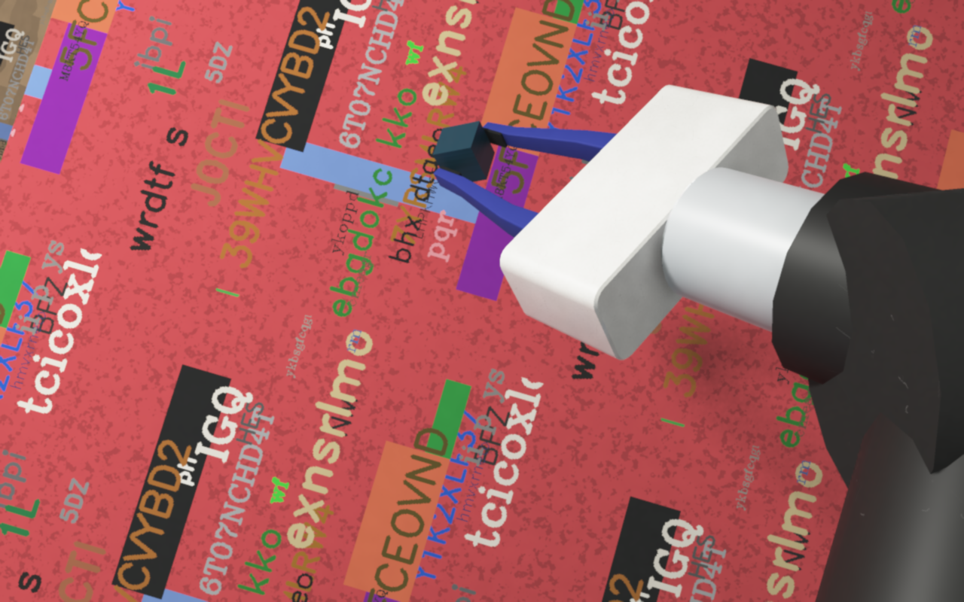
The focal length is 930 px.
**Question:** What's the distance to the cube at (465, 150) from the camera position? Answer in centimeters. Number only.
**Answer:** 48.2

**Question:** What distance separates the point at (659, 15) from the camera? Answer in centimeters. Number only.
**Answer:** 67.0

**Question:** please estimate depth for the point at (540, 325)
Answer in centimeters. Number only.
**Answer:** 64.8

**Question:** More than 30 cm between the camera and the point at (715, 283)?
**Answer:** Yes

**Question:** what depth is the point at (919, 460) at
Answer in centimeters. Number only.
**Answer:** 26.3

